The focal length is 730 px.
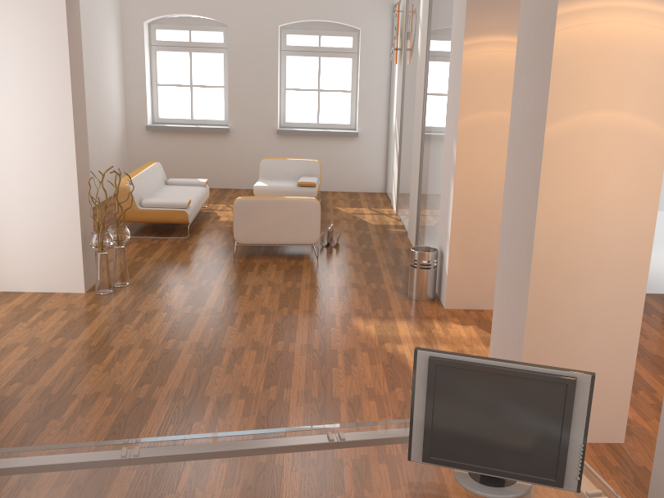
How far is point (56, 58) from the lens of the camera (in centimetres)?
599

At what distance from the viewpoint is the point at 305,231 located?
25.3 ft

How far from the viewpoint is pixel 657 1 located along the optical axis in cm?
345

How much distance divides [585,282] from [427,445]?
1.94 meters

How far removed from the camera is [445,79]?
667cm

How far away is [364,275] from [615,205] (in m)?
3.77

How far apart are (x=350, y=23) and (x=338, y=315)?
275 inches

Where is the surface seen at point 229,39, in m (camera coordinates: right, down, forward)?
(-1.61, -3.32, 11.69)

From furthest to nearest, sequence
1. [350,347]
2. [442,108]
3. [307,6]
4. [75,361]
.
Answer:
[307,6] → [442,108] → [350,347] → [75,361]

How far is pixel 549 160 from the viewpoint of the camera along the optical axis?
362 centimetres

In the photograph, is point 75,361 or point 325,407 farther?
point 75,361

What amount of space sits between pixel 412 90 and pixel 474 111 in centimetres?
330

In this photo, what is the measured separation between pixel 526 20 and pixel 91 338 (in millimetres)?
3698

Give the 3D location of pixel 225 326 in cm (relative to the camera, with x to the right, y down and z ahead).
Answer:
(-83, 61, 571)

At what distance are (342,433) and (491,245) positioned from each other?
393 cm

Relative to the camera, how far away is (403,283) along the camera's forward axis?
700 centimetres

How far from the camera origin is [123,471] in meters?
2.25

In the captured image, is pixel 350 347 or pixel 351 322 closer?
pixel 350 347

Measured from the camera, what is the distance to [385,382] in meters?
4.73

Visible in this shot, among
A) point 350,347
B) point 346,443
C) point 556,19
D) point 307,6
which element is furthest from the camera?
point 307,6

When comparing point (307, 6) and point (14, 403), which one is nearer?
point (14, 403)

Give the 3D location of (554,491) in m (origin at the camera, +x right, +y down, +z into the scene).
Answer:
(0.68, 0.74, 2.17)

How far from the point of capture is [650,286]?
1027cm
